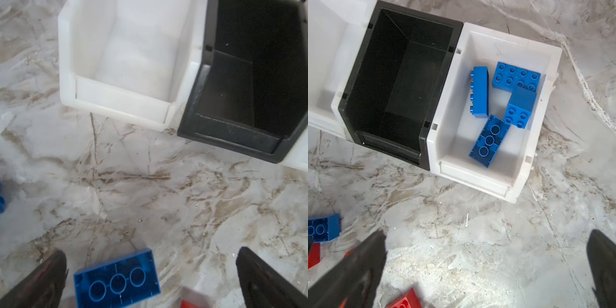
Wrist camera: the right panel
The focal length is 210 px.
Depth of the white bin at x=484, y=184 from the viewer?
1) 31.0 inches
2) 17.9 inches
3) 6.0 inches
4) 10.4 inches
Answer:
4)
